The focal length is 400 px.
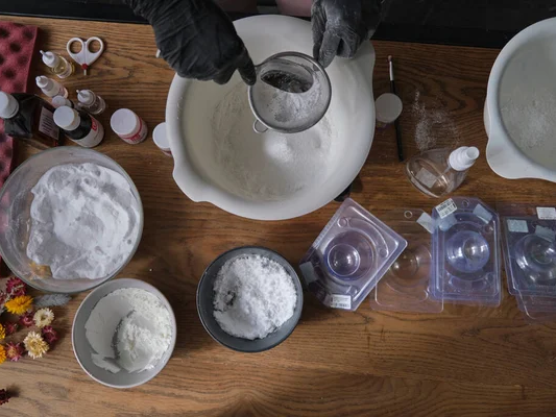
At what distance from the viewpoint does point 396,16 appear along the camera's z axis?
4.65 feet

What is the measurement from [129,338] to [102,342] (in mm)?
52

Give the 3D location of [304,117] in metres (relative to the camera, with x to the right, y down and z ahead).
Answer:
(0.05, -0.16, 0.72)

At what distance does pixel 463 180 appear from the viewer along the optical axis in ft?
2.80

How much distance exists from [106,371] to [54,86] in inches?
23.1

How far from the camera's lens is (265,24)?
0.72m

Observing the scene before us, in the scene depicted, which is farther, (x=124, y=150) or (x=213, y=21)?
(x=124, y=150)

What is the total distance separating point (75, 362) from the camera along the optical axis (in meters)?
0.82

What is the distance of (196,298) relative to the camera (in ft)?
2.60

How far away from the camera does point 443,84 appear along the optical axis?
88cm

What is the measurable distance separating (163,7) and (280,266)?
490 mm

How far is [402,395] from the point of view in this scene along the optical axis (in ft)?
2.68

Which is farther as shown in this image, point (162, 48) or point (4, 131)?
point (4, 131)

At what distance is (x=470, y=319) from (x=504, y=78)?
49 centimetres

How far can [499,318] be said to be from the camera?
83cm

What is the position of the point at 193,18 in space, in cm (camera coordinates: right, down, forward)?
(-13, -28, 60)

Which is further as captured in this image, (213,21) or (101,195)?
(101,195)

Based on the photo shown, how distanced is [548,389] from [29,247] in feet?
3.56

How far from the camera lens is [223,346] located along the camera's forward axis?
2.67ft

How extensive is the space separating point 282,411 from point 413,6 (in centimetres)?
136

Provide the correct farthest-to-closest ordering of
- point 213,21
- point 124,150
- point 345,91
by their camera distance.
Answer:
point 124,150 → point 345,91 → point 213,21

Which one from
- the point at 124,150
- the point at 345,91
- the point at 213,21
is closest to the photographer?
the point at 213,21

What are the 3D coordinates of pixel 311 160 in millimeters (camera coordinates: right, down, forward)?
(65, -94, 783)
